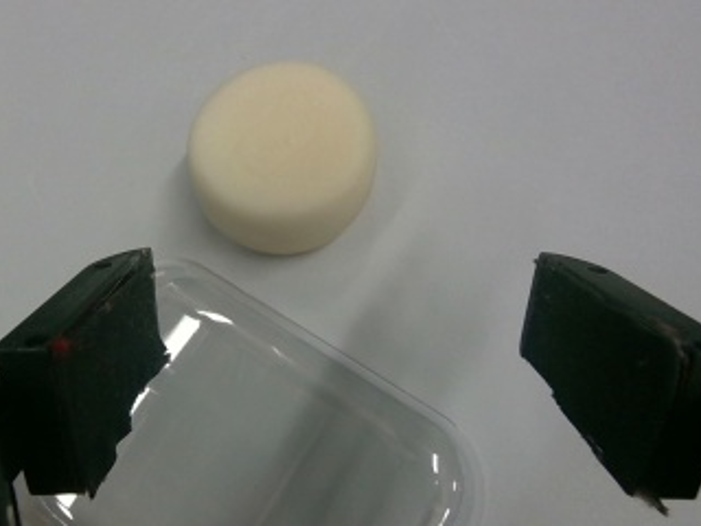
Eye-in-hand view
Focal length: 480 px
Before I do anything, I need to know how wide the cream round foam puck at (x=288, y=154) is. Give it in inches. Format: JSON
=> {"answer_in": 2.5}
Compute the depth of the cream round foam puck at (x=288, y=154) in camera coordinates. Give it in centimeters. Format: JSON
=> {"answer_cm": 15.5}
